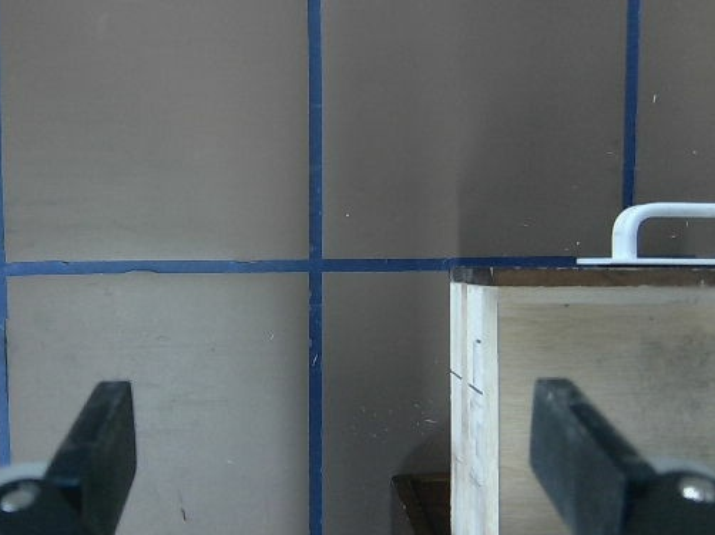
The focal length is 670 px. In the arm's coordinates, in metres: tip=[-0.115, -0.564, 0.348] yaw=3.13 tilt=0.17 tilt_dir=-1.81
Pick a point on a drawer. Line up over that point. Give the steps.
Drawer: at (635, 350)
Where the gripper would land: (293, 259)
Error right in the picture ≈ 0.201 m
Error up in the picture ≈ -0.047 m
Picture right, in the arm's axes = (cos(yaw), sin(yaw)) = (cos(3.13), sin(3.13)) = (-1.000, 0.012)
Picture up, in the arm's axes = (-sin(yaw), cos(yaw)) = (-0.012, -1.000)
Move = error right · picture right + error up · picture up = 0.201 · (-1.000, 0.012) + (-0.047) · (-0.012, -1.000) = (-0.200, 0.049) m
New position = tip + move = (-0.115, -0.564) + (-0.200, 0.049) = (-0.315, -0.515) m
Distance to move = √((-0.200)² + 0.049²) = 0.206 m
Lined up to begin with (within 0.02 m)? 0.206 ≥ 0.02, so no
